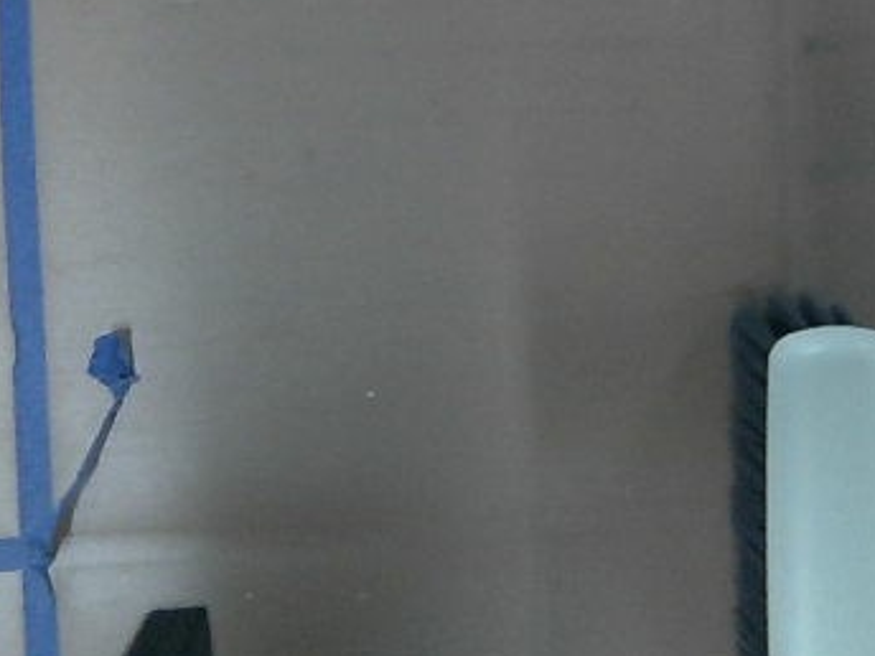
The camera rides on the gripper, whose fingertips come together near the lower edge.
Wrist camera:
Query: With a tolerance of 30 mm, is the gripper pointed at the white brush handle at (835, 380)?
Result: no
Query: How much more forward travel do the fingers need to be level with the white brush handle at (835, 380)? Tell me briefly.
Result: Something like 160 mm.
